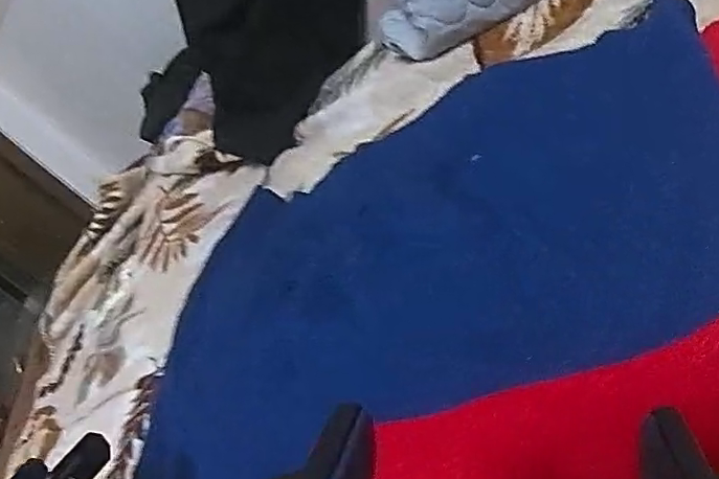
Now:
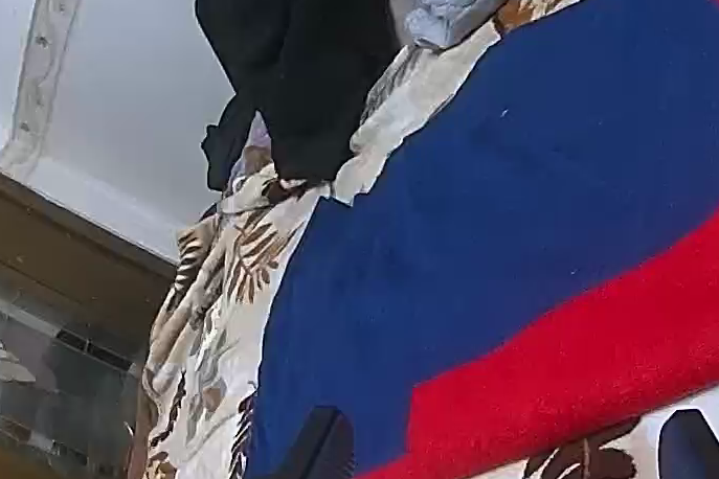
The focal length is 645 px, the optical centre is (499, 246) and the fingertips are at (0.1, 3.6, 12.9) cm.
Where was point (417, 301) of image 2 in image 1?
[348, 331]
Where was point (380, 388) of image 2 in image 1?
[297, 417]
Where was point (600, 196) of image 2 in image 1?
[567, 277]
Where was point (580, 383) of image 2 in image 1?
[518, 472]
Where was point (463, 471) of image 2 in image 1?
out of view
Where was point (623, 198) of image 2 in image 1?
[592, 287]
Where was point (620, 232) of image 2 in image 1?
[584, 325]
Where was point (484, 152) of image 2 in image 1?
[446, 191]
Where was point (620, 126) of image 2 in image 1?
[600, 207]
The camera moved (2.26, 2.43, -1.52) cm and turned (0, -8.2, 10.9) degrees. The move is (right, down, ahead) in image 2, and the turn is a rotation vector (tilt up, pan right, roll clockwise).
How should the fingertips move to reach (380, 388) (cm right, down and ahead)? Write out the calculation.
In image 1: (297, 417)
Lens distortion: too large to triangulate
Depth by eye ~ 31.6 cm
Right of the camera ~ -6.0 cm
Down from the camera ~ 7.2 cm
Offset = (right, down, depth) - fingertips = (-6.0, 7.2, 31.6) - (0.1, 3.6, 12.9) = (-6.1, 3.6, 18.7) cm
Between the fingers? no
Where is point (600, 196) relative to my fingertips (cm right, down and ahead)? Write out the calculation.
In image 1: (567, 277)
Lens distortion: small
With the camera's turn undone = (567, 277) rotated by (0, 8.2, -10.9) degrees = (667, 255)
Shift in x = 667 - 600 = 67 px
Pixels from centre = 667 - 499 = 168 px
Depth = (focal length * move right - pixels from centre * move ahead) / shift = (645 * 2.26 - 168 * (-1.52)) / 67 = (1457.7 - (-255.36)) / 67 = 1713.06 / 67 = 25.6 cm
Right of the camera = (x - centre x) * depth / focal length = (600 - 499) * 25.6 / 645 = 4.0 cm
Down from the camera = (y - centre y) * depth / focal length = (196 - 246) * 25.6 / 645 = -2.0 cm
Offset = (right, down, depth) - fingertips = (4.0, -2.0, 25.6) - (0.1, 3.6, 12.9) = (3.9, -5.6, 12.7) cm
Between the fingers? no
